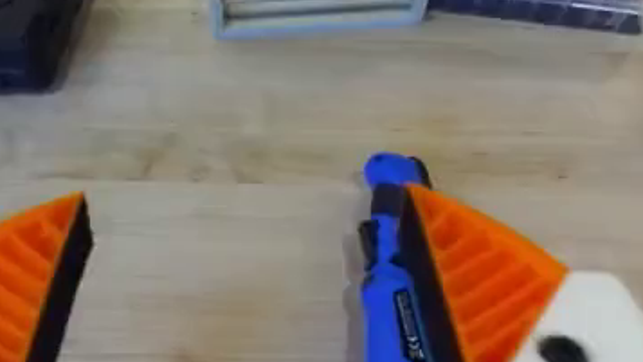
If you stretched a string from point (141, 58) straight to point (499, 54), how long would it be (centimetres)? 30.3cm
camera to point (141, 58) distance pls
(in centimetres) 54.4cm
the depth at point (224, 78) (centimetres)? 53.9cm
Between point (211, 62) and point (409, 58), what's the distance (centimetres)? 16.7cm
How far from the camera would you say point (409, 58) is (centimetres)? 56.8cm
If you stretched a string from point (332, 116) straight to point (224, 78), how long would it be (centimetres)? 9.5cm
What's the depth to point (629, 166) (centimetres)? 52.8cm
